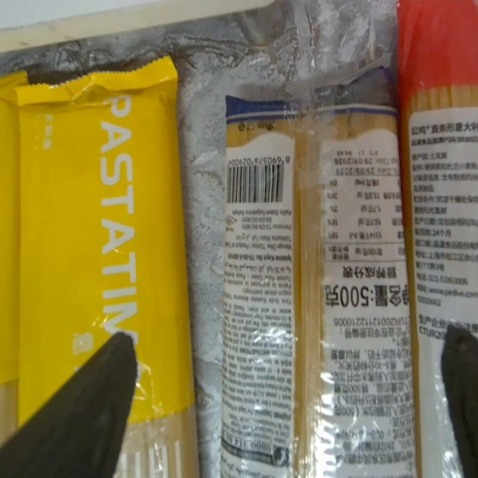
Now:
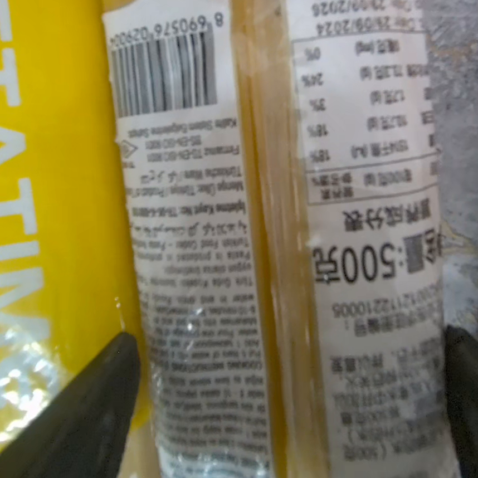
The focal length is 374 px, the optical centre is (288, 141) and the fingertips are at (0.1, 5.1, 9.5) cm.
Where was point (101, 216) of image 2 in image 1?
[169, 274]
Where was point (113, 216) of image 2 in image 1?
[176, 274]
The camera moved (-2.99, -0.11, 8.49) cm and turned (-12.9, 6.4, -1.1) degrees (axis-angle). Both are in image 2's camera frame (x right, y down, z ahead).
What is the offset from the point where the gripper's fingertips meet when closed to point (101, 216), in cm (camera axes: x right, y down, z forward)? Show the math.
In image 1: (169, 274)
Lens distortion: small, but non-square pixels can throw off triangulation
Estimated depth ≈ 10.3 cm
Right of the camera ≈ -5.1 cm
Down from the camera ≈ 1.9 cm
From the fingertips = (right, down, depth) - fingertips = (-5.1, 1.9, 10.3) - (0.1, 5.1, 9.5) = (-5.2, -3.2, 0.8) cm
Would the fingertips close on that exact spot? no
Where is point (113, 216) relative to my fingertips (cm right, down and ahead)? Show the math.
In image 1: (176, 274)
Lens distortion: small, but non-square pixels can throw off triangulation
Estimated depth ≈ 10.5 cm
Right of the camera = (x - centre x) * depth / focal length = (113 - 288) * 10.5 / 374 = -4.9 cm
Down from the camera = (y - centre y) * depth / focal length = (216 - 141) * 10.5 / 374 = 2.1 cm
From the fingertips = (right, down, depth) - fingertips = (-4.9, 2.1, 10.5) - (0.1, 5.1, 9.5) = (-5.0, -3.0, 1.0) cm
Would the fingertips close on that exact spot? no
